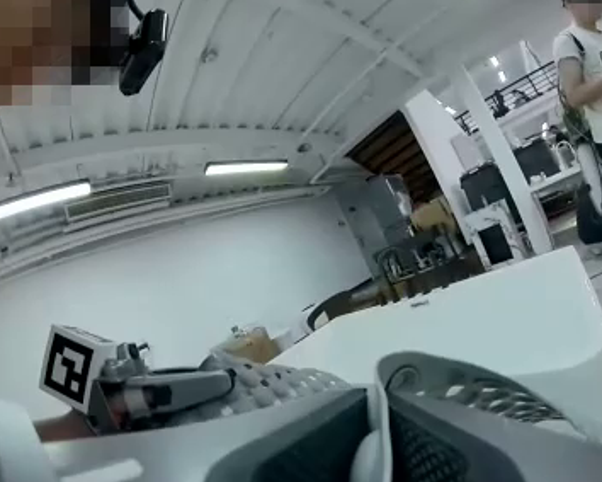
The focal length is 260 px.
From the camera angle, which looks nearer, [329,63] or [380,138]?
[329,63]

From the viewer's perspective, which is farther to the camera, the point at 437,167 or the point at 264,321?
the point at 264,321

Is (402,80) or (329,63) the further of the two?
(402,80)

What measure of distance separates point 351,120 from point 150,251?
3.468 meters

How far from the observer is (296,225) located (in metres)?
4.947

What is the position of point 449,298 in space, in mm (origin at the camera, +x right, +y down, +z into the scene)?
(608, 239, 920)

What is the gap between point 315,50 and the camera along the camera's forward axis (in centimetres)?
227.1

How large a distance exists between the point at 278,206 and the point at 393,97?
2735 millimetres

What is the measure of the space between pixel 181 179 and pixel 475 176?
13.113 ft

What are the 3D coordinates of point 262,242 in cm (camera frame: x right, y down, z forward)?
(-65.4, 2.6, 449.4)

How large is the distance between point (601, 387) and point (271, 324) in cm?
411.1

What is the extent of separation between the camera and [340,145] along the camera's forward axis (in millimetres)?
4033

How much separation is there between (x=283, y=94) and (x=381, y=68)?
126.1 centimetres

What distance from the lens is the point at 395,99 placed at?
3148 millimetres

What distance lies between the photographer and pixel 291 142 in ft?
11.358

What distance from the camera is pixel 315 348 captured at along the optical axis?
1.514m

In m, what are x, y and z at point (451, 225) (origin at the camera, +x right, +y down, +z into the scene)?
(1.995, -0.240, 3.041)

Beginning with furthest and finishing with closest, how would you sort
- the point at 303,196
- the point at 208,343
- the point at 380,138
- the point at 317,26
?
the point at 303,196 > the point at 380,138 > the point at 208,343 > the point at 317,26

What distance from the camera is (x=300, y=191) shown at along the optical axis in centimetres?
486.8

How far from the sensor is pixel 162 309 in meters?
3.404

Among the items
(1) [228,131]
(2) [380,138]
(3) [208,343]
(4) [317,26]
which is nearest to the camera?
(4) [317,26]

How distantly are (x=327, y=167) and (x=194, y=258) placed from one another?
253.5 centimetres

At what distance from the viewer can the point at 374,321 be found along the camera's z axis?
4.335 ft
